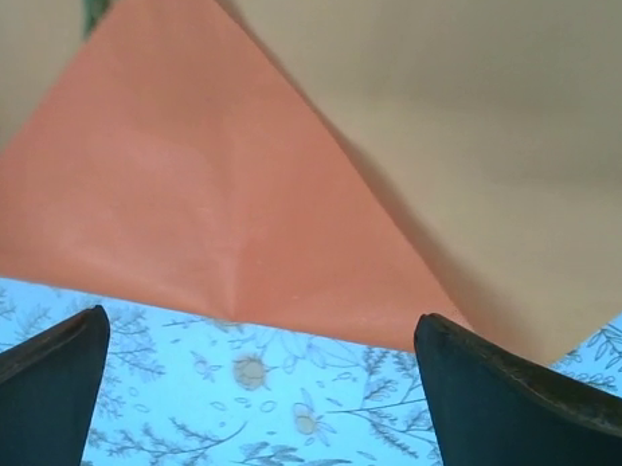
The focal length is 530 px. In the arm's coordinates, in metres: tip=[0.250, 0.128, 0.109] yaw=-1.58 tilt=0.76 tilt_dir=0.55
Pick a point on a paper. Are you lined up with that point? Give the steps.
Paper: pixel (172, 179)
Going straight down, the gripper lands at: (360, 251)
Offset right in the picture ≈ -0.096 m
Offset up in the picture ≈ 0.027 m
Picture right, in the arm's axes = (cos(yaw), sin(yaw)) = (cos(-1.58), sin(-1.58)) = (-0.009, -1.000)
Picture up, in the arm's axes = (-sin(yaw), cos(yaw)) = (1.000, -0.009)
Move = offset right × picture right + offset up × picture up = -0.096 × (-0.009, -1.000) + 0.027 × (1.000, -0.009) = (0.028, 0.096) m
Target = tip + move = (0.250, 0.128) + (0.028, 0.096) = (0.278, 0.224) m
Length of the move = √(0.028² + 0.096²) = 0.100 m
Lined up (within 0.02 m)? 0.100 ≥ 0.02, so no
